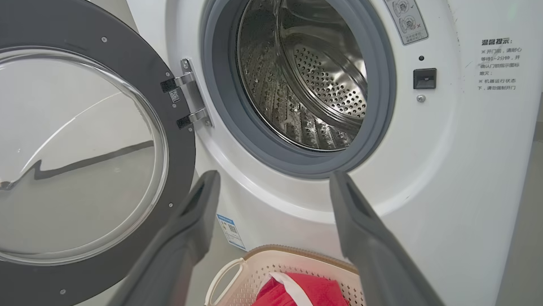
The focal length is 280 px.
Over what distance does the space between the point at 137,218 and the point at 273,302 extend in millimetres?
276

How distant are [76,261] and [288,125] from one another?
0.498m

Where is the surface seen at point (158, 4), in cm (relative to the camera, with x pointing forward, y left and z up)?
(43.5, 18.8, 24.7)

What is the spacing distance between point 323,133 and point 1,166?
0.604m

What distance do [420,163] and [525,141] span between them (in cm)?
10.4

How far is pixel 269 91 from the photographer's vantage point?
0.685 m

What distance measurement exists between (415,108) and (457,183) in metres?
0.095

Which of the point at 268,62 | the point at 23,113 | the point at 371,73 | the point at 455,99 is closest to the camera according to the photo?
the point at 455,99

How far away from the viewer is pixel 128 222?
0.480 meters

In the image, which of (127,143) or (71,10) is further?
(127,143)

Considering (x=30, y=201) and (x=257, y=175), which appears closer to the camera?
(x=30, y=201)

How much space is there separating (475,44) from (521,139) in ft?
0.323

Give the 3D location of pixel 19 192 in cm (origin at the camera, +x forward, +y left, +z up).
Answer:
(36.7, 34.8, -5.6)

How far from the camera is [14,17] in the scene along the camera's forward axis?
0.332 meters

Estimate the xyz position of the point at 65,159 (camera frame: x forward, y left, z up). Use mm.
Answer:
(395, 303, -10)

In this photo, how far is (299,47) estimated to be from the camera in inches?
27.07

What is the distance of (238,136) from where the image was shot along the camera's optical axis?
0.524 metres

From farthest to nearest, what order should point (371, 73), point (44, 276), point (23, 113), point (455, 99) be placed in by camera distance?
point (44, 276), point (23, 113), point (371, 73), point (455, 99)

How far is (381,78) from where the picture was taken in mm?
313

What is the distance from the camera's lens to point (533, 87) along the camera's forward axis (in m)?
0.226

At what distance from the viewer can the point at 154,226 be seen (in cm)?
51.3

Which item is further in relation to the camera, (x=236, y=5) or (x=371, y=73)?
(x=236, y=5)

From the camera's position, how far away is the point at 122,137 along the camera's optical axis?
44.3 cm
